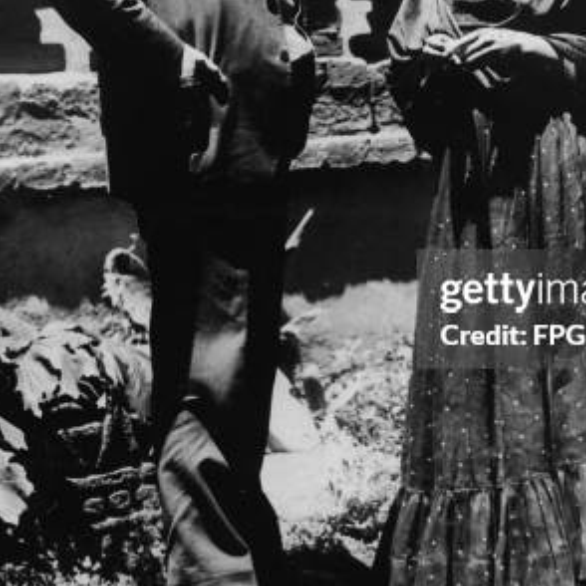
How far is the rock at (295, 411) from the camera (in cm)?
439.8
